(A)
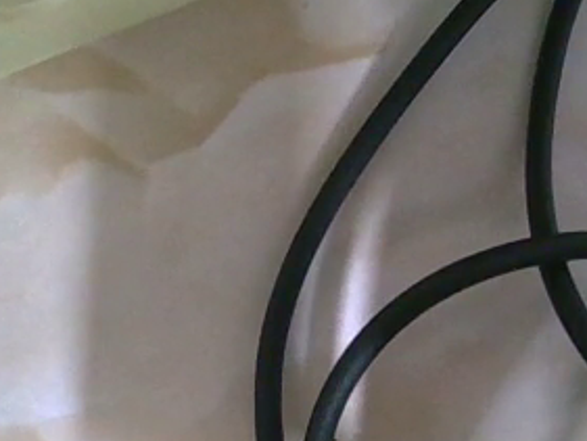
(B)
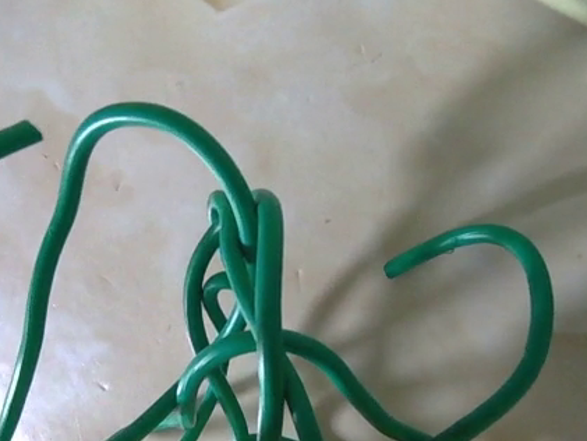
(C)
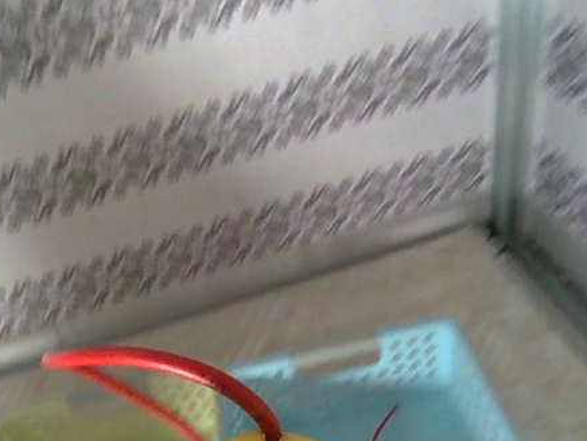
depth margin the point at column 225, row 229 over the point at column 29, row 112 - 122 mm
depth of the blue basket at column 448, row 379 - 476 mm
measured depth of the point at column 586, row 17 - 474 mm
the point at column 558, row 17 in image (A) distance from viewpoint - 105 mm
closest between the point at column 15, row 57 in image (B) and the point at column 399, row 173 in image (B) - the point at column 399, row 173 in image (B)
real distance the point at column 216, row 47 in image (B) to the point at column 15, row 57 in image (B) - 48 mm
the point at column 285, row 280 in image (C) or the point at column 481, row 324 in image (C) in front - the point at column 481, row 324 in image (C)
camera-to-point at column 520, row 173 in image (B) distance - 89 mm
